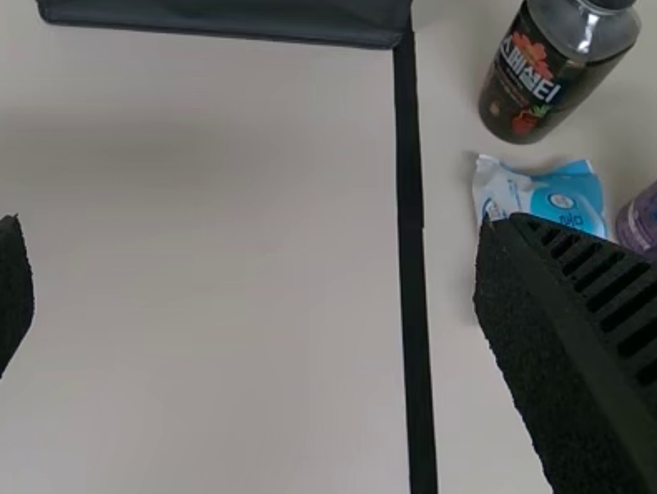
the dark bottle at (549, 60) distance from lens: 41.6cm
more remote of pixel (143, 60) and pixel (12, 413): pixel (143, 60)
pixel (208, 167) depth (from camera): 47.1cm
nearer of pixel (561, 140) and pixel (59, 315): pixel (59, 315)
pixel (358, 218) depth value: 47.2cm
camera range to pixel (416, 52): 53.2cm
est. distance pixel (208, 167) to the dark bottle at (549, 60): 24.4cm
